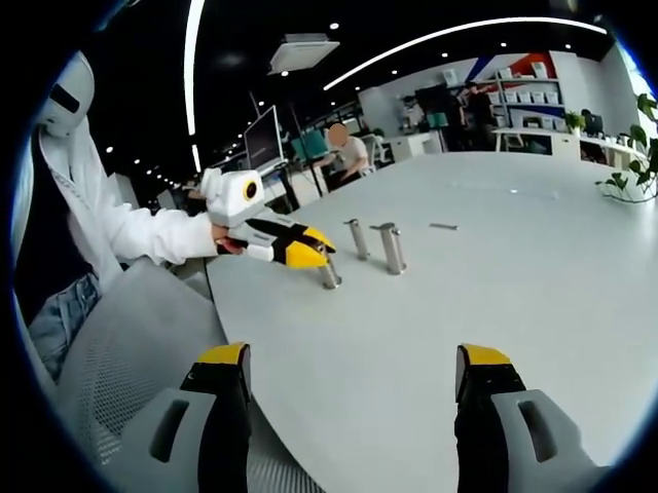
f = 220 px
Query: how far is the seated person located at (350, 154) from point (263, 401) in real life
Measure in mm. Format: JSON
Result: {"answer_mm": 2470}
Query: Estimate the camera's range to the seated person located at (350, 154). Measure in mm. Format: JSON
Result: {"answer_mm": 2293}
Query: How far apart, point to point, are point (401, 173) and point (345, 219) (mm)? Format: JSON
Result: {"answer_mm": 410}
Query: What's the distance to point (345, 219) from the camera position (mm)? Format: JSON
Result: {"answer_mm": 510}
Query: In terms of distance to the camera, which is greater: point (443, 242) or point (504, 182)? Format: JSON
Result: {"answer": "point (504, 182)"}
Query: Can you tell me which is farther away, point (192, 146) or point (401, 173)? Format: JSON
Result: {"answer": "point (192, 146)"}
